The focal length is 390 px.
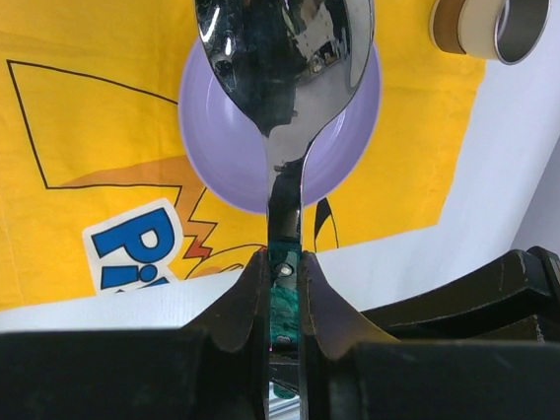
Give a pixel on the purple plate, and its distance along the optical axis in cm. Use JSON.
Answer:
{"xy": [213, 145], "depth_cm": 33.1}

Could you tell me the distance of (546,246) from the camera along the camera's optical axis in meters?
0.697

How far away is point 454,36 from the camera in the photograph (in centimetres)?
38.2

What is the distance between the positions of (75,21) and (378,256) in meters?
0.425

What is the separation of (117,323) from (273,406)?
288mm

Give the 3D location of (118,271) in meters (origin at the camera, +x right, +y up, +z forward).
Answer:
(-0.144, -0.055, 0.343)

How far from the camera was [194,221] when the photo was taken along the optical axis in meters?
0.361

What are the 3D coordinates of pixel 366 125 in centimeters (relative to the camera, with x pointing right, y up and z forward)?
(8.6, 8.4, 38.4)

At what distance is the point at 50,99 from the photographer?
10.39 inches

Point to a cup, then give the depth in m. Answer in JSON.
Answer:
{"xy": [489, 17], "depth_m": 0.346}

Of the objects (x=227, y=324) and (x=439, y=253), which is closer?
(x=227, y=324)

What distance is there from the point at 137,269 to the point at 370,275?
315 mm

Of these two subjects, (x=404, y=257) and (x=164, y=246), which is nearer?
(x=164, y=246)

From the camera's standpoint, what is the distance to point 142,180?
0.320 metres

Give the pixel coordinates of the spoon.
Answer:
(282, 52)

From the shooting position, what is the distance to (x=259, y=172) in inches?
14.43

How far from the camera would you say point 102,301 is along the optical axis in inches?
13.66

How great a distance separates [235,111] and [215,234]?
4.74 inches

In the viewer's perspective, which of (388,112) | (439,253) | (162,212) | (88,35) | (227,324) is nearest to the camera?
(227,324)

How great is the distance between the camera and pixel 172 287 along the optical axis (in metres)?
0.378
